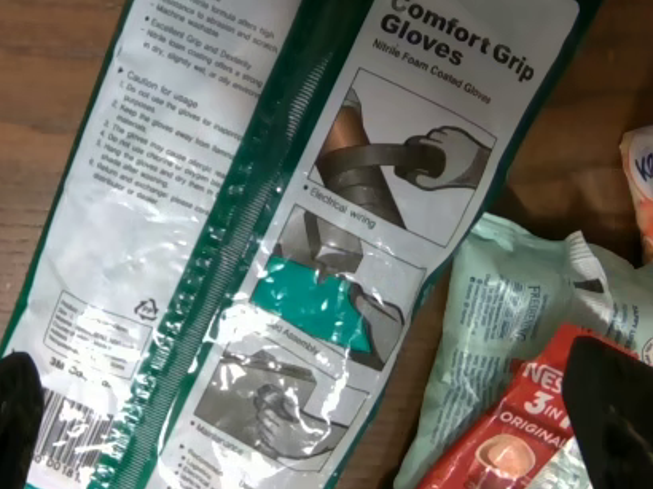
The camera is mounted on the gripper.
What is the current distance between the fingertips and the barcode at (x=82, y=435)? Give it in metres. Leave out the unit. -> 0.13
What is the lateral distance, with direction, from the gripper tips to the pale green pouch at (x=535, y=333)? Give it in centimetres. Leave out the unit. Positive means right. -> 8
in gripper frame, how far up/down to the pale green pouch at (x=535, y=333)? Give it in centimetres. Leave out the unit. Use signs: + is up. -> -4
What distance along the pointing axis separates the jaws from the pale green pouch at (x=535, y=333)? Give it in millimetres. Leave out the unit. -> 63
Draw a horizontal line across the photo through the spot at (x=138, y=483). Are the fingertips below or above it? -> above
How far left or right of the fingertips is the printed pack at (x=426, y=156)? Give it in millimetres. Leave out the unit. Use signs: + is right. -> 41
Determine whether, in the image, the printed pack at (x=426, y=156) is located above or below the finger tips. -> above
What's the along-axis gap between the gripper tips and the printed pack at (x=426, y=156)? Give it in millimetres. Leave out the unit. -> 80
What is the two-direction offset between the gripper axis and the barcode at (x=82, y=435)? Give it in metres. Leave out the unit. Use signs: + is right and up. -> -0.08, -0.08
